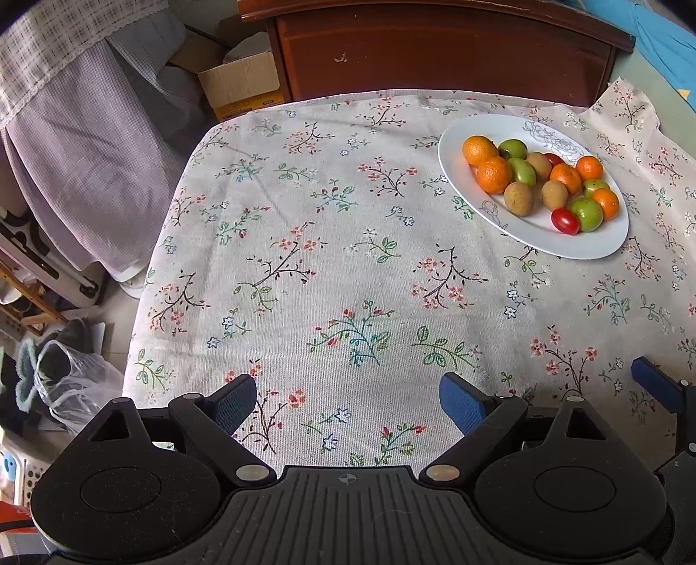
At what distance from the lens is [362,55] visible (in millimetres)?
286

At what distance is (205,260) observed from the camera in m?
0.25

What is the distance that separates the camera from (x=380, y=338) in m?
0.20

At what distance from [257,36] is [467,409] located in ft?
2.34

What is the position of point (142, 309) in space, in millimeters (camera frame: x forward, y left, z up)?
(229, 169, -7)

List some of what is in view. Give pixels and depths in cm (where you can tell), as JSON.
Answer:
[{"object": "curtain", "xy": [78, 152]}, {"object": "white oval plate", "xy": [579, 248], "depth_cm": 21.1}, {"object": "cardboard box", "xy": [244, 83], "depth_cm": 39.9}, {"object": "dark wooden cabinet", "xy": [435, 48], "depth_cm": 27.5}, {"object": "floral tablecloth", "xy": [326, 261], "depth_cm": 23.9}]

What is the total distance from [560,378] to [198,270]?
11.04 inches

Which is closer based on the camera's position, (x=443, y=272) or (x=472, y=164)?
(x=443, y=272)

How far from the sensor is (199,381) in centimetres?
19.7

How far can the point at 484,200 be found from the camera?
24.0cm

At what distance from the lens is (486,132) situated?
0.29m

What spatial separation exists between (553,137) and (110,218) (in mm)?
657

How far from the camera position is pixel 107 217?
1.392 feet

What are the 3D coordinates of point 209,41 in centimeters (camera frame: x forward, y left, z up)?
(47.4, 29.3, 54.8)

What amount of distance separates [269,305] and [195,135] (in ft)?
1.39

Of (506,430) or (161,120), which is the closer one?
(506,430)

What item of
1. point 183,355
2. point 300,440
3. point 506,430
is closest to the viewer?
point 506,430

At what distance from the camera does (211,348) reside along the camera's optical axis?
0.21 metres
